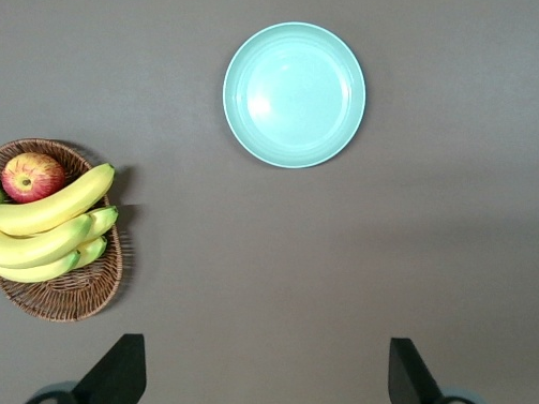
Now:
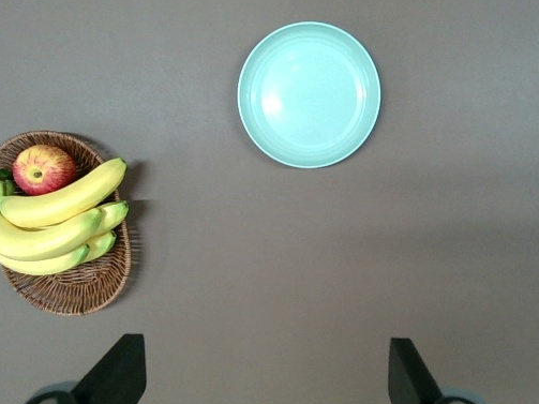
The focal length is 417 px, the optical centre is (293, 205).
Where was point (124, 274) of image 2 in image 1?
[117, 279]
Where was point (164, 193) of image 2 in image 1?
[154, 197]
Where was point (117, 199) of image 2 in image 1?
[106, 205]
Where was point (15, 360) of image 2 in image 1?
[11, 368]
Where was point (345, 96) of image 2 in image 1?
[331, 95]
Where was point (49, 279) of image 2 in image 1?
[43, 286]
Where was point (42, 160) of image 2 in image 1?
[30, 167]
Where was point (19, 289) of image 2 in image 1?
[13, 297]
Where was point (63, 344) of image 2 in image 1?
[59, 350]
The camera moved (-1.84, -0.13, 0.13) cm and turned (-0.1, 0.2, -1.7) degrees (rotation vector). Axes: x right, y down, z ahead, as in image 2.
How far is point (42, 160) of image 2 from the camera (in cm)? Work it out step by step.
In image 1: (30, 167)
Lens distortion: small
Corrected for the turn = (30, 167) rotated by (0.1, -0.2, 1.7) degrees = (29, 158)
Parallax in x = 29 - 42 = -13 px
Pixels from centre = 29 - 293 = -264 px
Depth = (focal length × move right - pixels from centre × move ahead) / parallax = (417 × (-1.84) - (-264) × 0.13) / (-13) = (-767.28 - (-34.32)) / (-13) = -732.96 / (-13) = 56.4 cm
